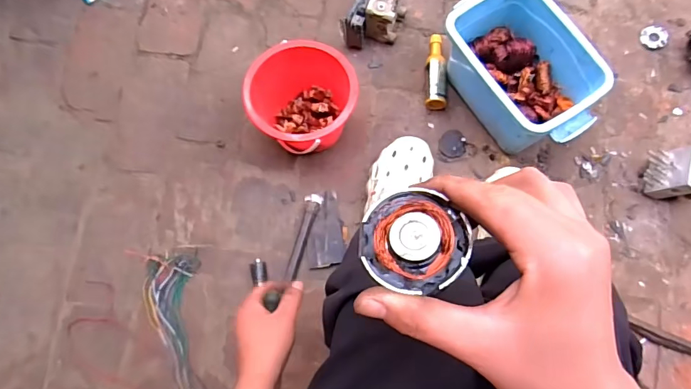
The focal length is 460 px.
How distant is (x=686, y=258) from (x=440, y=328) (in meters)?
0.817

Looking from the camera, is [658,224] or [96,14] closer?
[658,224]

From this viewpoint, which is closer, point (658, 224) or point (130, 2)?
point (658, 224)

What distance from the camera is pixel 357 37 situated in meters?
0.874

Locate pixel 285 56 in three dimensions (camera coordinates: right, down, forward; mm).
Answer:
(-95, -233, 805)

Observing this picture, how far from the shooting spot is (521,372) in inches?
7.43

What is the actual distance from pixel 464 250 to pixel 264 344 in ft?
1.078

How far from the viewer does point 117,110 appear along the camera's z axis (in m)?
0.924

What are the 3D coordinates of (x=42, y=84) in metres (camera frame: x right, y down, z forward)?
(-0.555, -0.203, 0.950)

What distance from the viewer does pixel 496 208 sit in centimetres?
19.7

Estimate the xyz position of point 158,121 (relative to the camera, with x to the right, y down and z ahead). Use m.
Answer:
(-0.338, -0.133, 0.908)

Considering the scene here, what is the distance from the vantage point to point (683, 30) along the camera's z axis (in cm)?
85.9

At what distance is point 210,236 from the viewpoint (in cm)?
83.9

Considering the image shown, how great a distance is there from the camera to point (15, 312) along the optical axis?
0.833 meters

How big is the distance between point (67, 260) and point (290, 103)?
465mm

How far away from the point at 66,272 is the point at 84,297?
0.056 metres

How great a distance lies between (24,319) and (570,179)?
98.1cm

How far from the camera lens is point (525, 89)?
79.1cm

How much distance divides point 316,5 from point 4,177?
2.142 feet

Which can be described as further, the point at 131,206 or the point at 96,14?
the point at 96,14

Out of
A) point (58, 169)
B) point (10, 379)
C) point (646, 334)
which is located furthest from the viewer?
point (58, 169)

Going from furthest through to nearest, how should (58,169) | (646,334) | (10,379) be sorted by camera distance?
(58,169), (10,379), (646,334)

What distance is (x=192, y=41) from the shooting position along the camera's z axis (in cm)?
94.4
